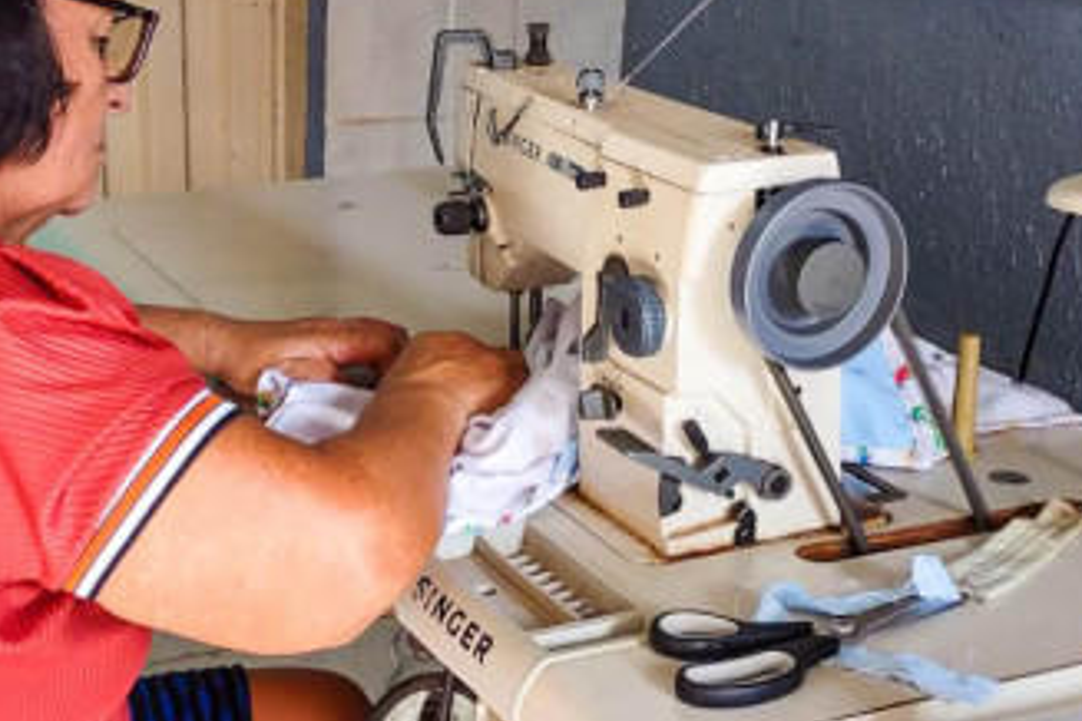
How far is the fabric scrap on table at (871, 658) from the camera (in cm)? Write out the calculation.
Opposite edges: (758, 603), (997, 684)
Physical size across the view ≈ 15.8 cm
Apparent size = √((997 − 758)² + (684 − 603)²) = 252 px
Focal length ≈ 1940 px
Distance from the camera = focal length × physical size ÷ apparent size = 1940 × 15.8 ÷ 252 = 121.6 cm
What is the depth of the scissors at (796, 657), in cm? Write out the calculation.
Opposite edges: (646, 635), (907, 621)
Physical size across the view ≈ 15.5 cm
Apparent size = √((907 − 646)² + (635 − 621)²) = 261 px
Distance from the camera = focal length × physical size ÷ apparent size = 1940 × 15.5 ÷ 261 = 115.2 cm
